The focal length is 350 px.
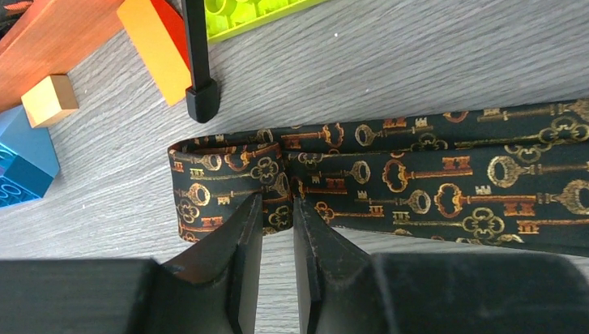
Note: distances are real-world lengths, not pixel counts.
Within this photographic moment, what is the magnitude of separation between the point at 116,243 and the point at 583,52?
0.286m

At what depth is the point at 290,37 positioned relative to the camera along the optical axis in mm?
152

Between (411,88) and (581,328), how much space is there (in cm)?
11.2

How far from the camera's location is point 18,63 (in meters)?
0.199

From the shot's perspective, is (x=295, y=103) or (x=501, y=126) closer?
(x=501, y=126)

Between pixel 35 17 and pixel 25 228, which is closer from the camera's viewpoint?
pixel 35 17

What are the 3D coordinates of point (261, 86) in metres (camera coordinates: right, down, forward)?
(-0.016, -0.038, 0.165)

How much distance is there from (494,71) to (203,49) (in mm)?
113

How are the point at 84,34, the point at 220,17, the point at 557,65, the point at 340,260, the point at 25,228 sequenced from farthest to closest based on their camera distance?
the point at 25,228, the point at 84,34, the point at 220,17, the point at 557,65, the point at 340,260

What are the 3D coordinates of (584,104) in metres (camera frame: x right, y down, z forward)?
(0.086, -0.019, 0.106)

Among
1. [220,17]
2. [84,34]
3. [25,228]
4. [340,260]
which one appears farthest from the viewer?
[25,228]

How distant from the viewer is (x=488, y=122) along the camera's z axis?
0.391 ft

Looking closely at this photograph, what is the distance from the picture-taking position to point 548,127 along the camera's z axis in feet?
0.367

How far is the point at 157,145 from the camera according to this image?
21.1 cm

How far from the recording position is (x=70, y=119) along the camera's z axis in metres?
0.251

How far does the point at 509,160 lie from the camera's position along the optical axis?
0.383ft

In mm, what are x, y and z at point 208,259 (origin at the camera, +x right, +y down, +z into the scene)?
(-20, 21, 81)

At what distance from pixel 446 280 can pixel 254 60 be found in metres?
0.147

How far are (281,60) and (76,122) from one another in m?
0.179

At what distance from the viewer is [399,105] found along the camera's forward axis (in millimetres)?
137

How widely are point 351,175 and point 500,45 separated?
6.7cm

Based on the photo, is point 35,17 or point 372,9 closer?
point 372,9

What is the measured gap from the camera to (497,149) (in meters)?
0.117
